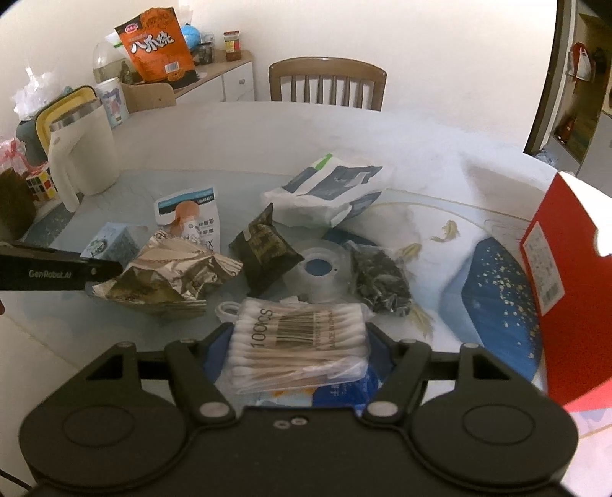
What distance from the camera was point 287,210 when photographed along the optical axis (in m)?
0.243

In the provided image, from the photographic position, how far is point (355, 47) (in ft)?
2.732

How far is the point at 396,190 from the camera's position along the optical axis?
0.317 metres

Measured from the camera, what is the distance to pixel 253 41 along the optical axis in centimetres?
86.9

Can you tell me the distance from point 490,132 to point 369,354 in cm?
126.7

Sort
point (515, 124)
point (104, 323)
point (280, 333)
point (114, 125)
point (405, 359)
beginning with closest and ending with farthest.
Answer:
point (405, 359)
point (280, 333)
point (104, 323)
point (114, 125)
point (515, 124)

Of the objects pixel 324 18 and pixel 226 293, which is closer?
pixel 226 293

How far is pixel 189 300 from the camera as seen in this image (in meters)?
0.186

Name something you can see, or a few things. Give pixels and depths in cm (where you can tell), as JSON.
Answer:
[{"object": "dark snack packet", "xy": [264, 248], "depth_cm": 21.3}, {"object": "red box", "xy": [566, 275]}, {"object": "blue packet", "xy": [340, 392], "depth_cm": 15.6}, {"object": "clear tape roll", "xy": [319, 267]}]

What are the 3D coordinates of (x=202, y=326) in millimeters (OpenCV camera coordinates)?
(-74, 49, 203)

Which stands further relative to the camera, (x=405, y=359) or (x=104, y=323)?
(x=104, y=323)

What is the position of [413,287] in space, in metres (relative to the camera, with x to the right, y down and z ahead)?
(0.094, 0.021, 0.224)

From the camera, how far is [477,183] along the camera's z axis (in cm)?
33.9

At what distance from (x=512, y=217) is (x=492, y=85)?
3.060ft

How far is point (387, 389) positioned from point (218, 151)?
40.3cm

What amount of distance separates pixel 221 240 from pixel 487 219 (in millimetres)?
301

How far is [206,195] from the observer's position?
0.272 metres

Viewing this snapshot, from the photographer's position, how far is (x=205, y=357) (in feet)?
0.305
